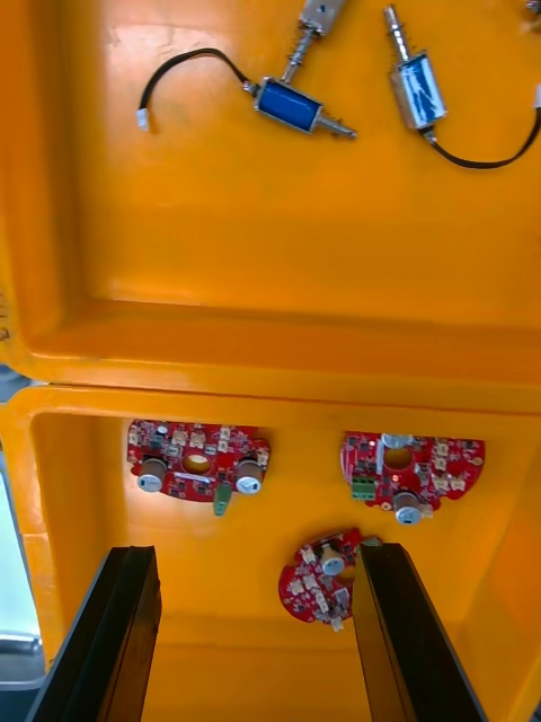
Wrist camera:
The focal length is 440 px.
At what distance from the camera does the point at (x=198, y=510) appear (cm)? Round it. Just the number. 32
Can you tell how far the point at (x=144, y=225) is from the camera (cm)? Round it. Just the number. 24
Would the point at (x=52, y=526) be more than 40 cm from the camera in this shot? No
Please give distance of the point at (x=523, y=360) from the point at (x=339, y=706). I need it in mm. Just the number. 324
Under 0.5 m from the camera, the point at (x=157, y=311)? Yes
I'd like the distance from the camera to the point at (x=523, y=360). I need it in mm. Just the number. 231
